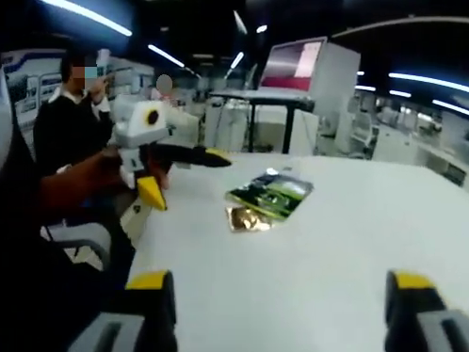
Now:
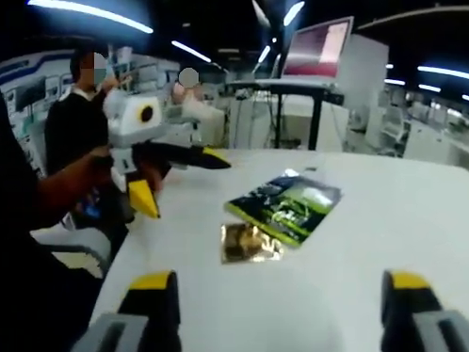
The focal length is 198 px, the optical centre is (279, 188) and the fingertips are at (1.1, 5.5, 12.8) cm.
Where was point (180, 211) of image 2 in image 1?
[186, 201]
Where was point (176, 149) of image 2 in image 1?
[181, 149]
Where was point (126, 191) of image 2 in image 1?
[135, 187]
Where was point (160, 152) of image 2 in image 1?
[165, 153]
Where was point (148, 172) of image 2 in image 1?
[154, 170]
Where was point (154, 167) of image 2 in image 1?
[159, 165]
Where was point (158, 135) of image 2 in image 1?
[162, 137]
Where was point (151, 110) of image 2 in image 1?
[156, 114]
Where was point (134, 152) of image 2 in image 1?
[141, 152]
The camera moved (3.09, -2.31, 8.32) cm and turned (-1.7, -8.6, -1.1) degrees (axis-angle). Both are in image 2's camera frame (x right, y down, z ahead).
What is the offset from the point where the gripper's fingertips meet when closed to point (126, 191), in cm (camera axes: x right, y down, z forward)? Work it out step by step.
Match in image 1: (135, 187)
Lens distortion: too large to triangulate
Depth ≈ 17.3 cm
Right of the camera ≈ -17.2 cm
Down from the camera ≈ 0.3 cm
Offset = (right, down, depth) − fingertips = (-17.2, 0.3, 17.3) − (1.1, 5.5, 12.8) = (-18.3, -5.2, 4.5) cm
Would the fingertips close on that exact spot? no
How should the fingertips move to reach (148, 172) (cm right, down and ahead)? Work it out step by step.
Match in image 1: (154, 170)
Lens distortion: too large to triangulate
Depth ≈ 23.9 cm
Right of the camera ≈ -18.9 cm
Down from the camera ≈ -2.3 cm
Offset = (right, down, depth) − fingertips = (-18.9, -2.3, 23.9) − (1.1, 5.5, 12.8) = (-20.0, -7.8, 11.1) cm
Would the fingertips close on that exact spot? no
